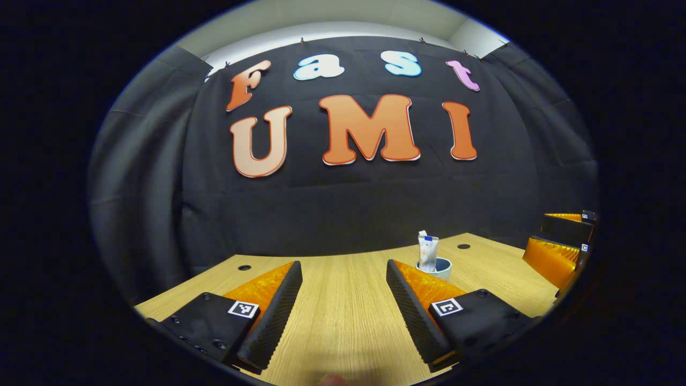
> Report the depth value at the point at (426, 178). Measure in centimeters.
63 centimeters
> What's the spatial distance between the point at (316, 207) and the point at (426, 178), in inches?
18 inches
